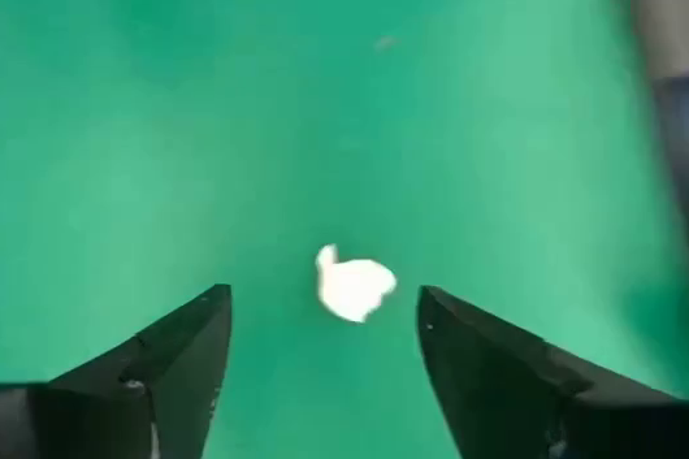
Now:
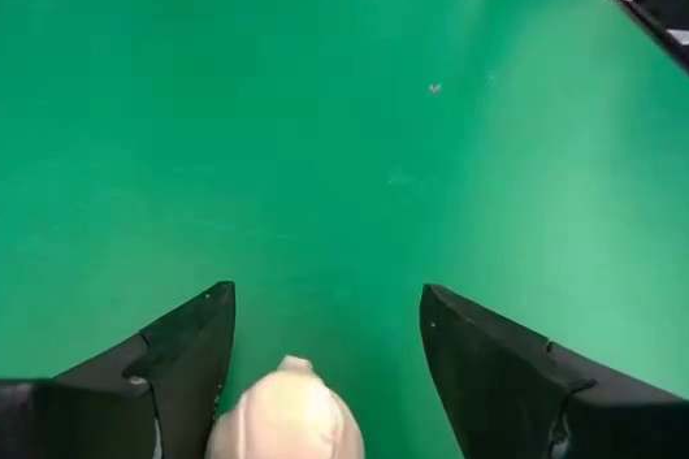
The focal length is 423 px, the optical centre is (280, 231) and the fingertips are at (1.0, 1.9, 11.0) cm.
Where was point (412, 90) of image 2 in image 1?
[362, 46]
